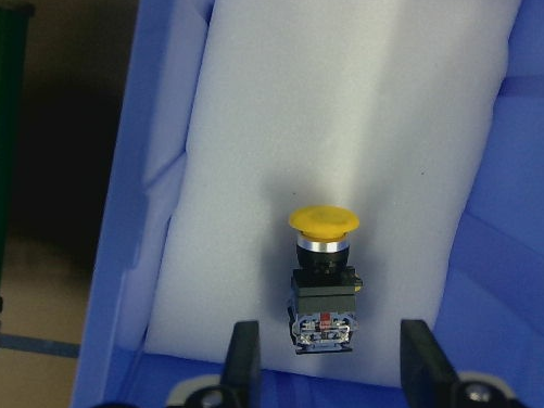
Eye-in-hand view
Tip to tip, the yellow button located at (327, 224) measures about 3.8 centimetres.
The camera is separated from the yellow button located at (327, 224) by 27.3 centimetres.
